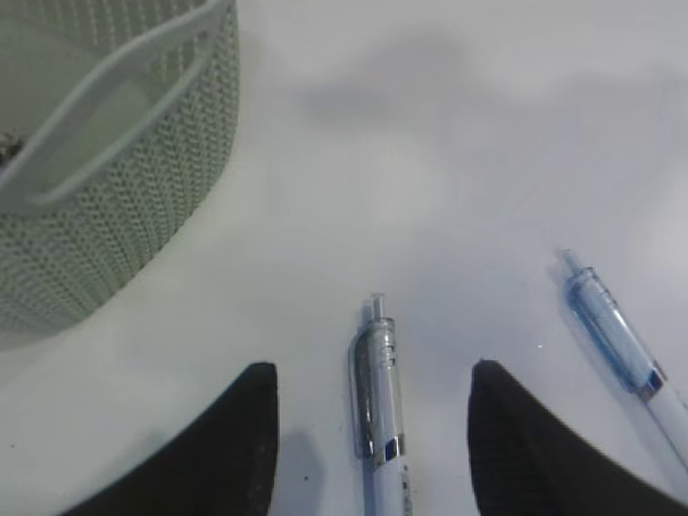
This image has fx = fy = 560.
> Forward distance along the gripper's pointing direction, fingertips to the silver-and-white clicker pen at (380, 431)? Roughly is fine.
Approximately 5 centimeters.
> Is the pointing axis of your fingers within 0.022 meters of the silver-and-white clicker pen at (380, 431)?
No.
